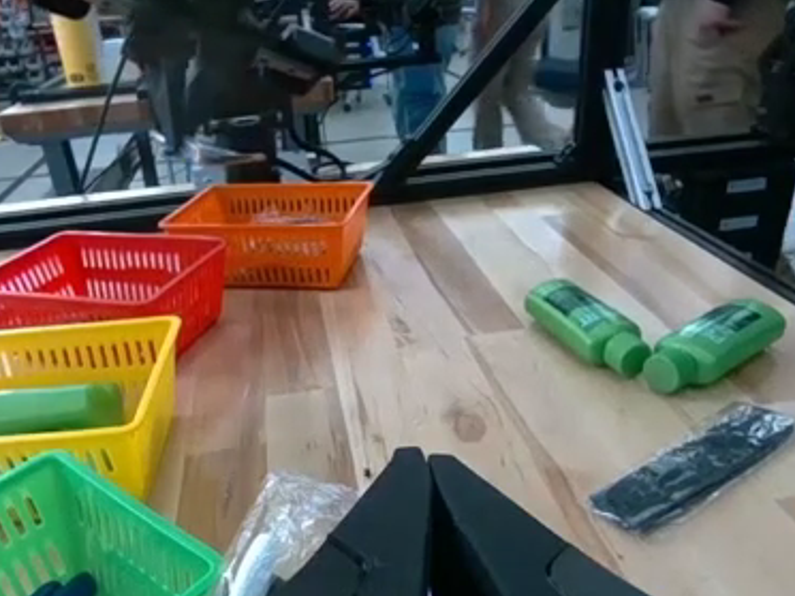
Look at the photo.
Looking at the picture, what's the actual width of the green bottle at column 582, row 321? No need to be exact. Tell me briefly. Roughly 41 mm.
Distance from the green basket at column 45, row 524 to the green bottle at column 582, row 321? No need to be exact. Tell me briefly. My estimate is 363 mm.
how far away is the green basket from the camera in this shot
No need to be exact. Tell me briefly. Looks like 324 mm.
